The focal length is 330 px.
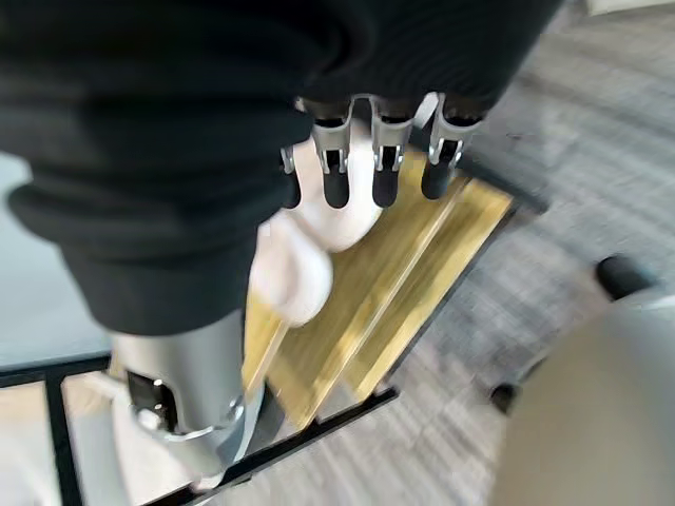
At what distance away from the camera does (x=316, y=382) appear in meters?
0.50

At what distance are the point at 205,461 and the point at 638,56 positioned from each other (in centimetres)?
76.2

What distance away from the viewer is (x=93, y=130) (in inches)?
1.59

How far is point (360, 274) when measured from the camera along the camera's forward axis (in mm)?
454

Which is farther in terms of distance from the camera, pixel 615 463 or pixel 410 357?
pixel 410 357

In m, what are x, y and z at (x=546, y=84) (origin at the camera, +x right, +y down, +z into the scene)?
(0.388, -0.318, 0.571)

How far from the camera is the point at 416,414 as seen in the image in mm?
706

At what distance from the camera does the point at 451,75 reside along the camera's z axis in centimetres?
6.1

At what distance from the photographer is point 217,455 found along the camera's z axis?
0.09 metres

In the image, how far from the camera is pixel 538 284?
57.4 centimetres

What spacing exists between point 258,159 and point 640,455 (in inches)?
7.30

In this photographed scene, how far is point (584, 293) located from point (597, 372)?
46.1cm

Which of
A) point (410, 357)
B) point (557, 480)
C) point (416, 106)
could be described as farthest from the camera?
point (410, 357)

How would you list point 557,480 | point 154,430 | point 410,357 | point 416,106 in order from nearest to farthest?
point 154,430
point 416,106
point 557,480
point 410,357

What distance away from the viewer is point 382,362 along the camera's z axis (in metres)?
0.66

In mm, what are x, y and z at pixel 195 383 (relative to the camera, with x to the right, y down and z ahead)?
(-25, 23, 66)

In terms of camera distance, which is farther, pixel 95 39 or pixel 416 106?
pixel 416 106

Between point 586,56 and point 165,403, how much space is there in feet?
2.50

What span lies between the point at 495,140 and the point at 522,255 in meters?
0.22

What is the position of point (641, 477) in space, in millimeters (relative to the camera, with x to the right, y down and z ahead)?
(125, 82, 126)

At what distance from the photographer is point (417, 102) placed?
0.375 ft

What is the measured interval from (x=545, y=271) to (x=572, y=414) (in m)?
0.48

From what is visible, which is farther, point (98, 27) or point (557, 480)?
point (557, 480)
